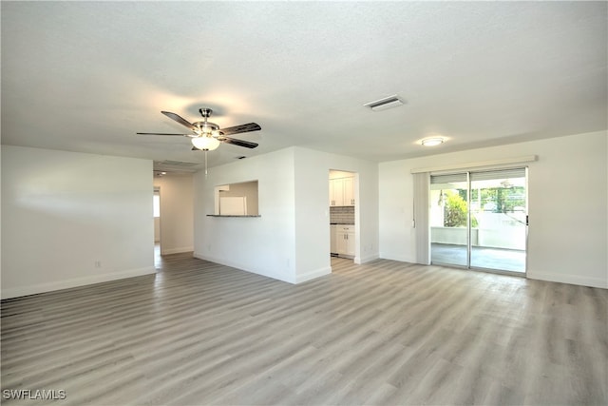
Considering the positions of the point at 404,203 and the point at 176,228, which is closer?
the point at 404,203

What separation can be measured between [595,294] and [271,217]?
16.9 feet

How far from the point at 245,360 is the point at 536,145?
5648 mm

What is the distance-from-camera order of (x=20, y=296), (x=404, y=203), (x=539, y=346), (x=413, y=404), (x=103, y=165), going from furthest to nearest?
(x=404, y=203)
(x=103, y=165)
(x=20, y=296)
(x=539, y=346)
(x=413, y=404)

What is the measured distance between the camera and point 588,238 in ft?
14.0

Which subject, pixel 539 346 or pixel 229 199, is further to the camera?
pixel 229 199

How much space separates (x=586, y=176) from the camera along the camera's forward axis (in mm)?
4254

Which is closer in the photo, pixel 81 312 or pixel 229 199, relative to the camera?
pixel 81 312

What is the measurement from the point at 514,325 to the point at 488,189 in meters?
3.14

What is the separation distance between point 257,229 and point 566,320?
4.72m

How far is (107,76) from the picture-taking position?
2.15m

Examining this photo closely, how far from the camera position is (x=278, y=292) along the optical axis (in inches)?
168

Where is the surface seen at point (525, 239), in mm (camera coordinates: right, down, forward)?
(4016, 654, 4820)

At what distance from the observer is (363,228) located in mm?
6273

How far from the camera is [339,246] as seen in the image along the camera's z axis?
7000mm

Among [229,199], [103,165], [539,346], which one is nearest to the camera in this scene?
[539,346]

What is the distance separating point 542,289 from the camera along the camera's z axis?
13.6ft

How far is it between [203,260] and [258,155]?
11.3ft

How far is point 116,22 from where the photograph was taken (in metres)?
1.54

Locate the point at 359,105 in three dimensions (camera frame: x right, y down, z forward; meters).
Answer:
(0.59, -1.05, 2.85)

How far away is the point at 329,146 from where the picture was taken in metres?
4.84

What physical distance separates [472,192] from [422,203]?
0.98 meters

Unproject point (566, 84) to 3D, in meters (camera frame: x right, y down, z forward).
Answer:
(2.38, -1.08, 2.42)
